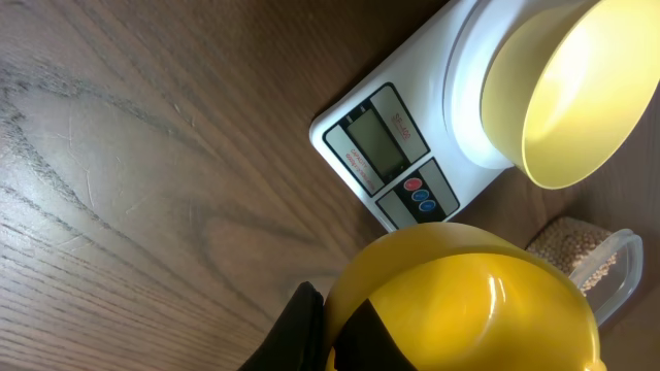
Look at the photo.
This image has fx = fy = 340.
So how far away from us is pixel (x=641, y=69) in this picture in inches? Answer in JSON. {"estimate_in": 8.4}
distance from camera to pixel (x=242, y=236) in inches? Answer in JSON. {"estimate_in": 9.2}
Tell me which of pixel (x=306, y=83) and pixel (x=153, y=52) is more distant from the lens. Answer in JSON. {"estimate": "pixel (x=306, y=83)"}
